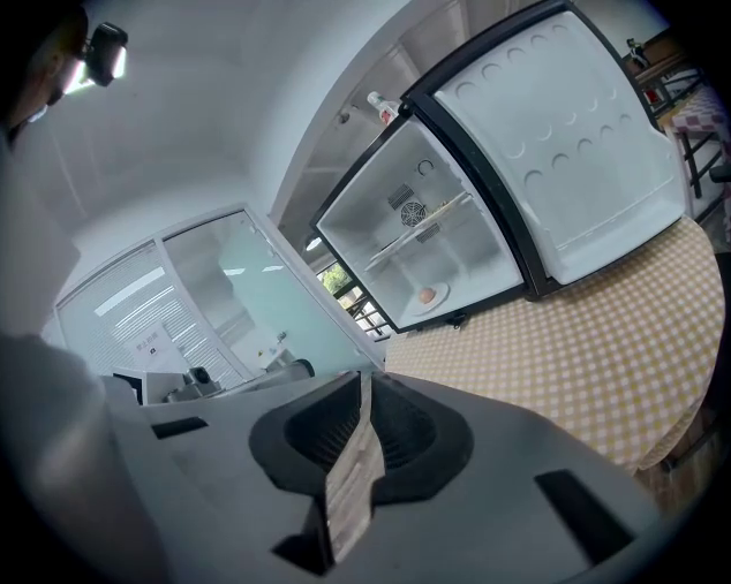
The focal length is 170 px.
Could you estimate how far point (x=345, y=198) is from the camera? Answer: 431 millimeters
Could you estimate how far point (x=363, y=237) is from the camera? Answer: 614 millimeters
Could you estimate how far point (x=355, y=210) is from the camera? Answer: 545 millimeters
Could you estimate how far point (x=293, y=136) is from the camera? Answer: 1120 millimeters
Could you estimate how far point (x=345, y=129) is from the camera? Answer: 2411 millimeters
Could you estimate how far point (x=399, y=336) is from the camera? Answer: 653 millimeters
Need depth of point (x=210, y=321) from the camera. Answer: 1103 millimeters
